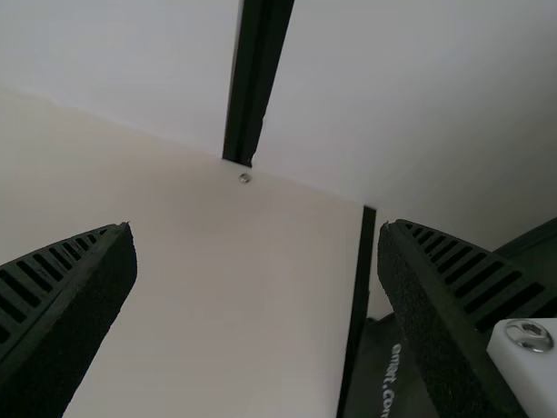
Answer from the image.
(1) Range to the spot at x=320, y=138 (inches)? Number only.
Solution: 15.4
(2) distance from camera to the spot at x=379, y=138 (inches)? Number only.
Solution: 14.7
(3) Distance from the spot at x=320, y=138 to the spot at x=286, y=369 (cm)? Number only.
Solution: 24.2
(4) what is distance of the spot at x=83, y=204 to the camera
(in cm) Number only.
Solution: 38.9
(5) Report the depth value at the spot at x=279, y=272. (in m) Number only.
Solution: 0.399
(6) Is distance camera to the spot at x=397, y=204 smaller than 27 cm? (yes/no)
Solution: No.
